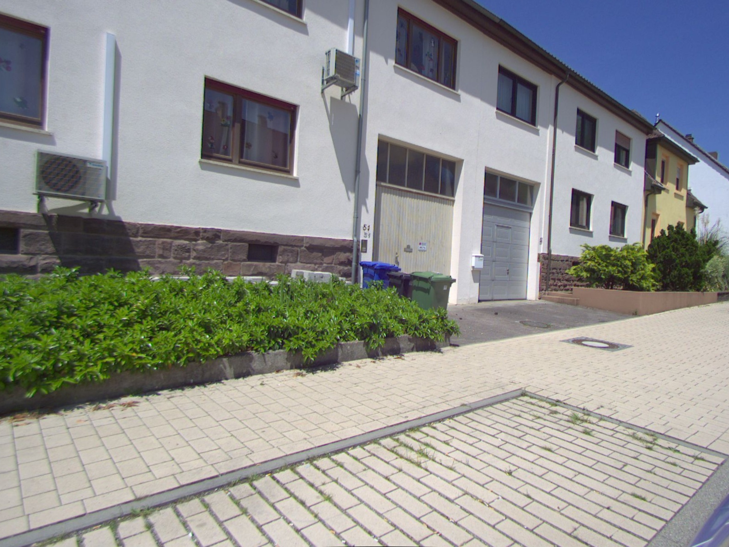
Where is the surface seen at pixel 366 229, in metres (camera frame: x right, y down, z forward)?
(0.05, -0.91, 9.80)

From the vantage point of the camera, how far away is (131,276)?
577cm

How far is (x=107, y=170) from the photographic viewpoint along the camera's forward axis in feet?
20.5

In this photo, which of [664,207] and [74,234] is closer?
[74,234]

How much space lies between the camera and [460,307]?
11205mm

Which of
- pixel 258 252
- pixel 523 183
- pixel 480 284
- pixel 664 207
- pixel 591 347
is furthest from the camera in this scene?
pixel 664 207

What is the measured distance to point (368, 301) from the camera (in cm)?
716

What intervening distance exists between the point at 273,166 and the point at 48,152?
3.51 metres

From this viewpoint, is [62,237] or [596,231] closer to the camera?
[62,237]

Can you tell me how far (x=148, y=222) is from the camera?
7040 millimetres

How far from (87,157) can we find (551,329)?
28.5ft

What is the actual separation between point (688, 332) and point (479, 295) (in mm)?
4813

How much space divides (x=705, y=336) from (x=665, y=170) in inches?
626

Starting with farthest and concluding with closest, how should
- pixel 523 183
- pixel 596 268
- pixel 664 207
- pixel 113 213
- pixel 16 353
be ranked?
pixel 664 207
pixel 523 183
pixel 596 268
pixel 113 213
pixel 16 353

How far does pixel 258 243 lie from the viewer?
27.1 ft

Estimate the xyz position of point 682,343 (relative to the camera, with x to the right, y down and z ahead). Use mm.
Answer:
(5933, 1246, 8232)

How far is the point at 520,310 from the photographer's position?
1149cm

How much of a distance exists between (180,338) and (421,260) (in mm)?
7483

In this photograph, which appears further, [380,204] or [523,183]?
[523,183]

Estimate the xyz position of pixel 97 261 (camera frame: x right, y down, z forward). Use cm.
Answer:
(-379, -17, 659)

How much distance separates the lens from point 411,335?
663cm

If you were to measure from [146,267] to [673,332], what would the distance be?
10.0 meters

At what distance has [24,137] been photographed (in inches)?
237
